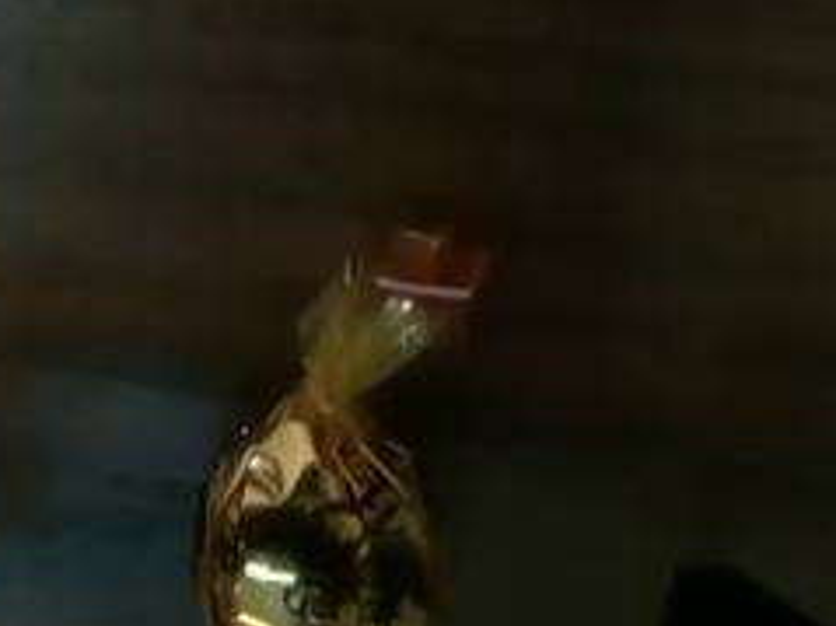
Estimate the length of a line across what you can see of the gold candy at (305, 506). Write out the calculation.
Actual span ≈ 1.9 cm
Endpoints: (205, 491), (426, 526)
Span in pixels = sqrt((426 - 205)^2 + (526 - 491)^2) = 224 px
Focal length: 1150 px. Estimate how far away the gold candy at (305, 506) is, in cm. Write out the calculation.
Distance = focal length * actual span / span in pixels = 1150 * 1.9 / 224 = 9.8 cm
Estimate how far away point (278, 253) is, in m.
0.096
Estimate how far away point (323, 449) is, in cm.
9.3
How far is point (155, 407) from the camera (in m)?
0.101
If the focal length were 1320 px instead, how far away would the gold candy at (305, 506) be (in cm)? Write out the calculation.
Distance = focal length * actual span / span in pixels = 1320 * 1.9 / 224 = 11.2 cm
